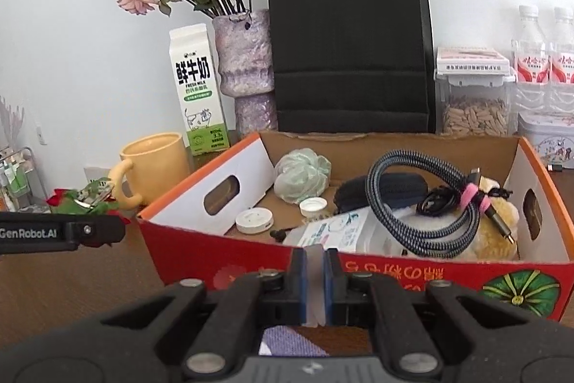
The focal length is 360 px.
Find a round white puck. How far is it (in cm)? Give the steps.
Location: (255, 219)
Edge pixels: (235, 224), (273, 217)
Span in pixels = √((273 − 235)² + (224 − 217)²) = 39 px
Real span ≈ 4.1 cm
Depth = focal length × real span / span in pixels = 360 × 4.1 / 39 = 37.8 cm
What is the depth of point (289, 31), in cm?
55.4
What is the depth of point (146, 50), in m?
0.84
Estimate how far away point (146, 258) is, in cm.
34.4
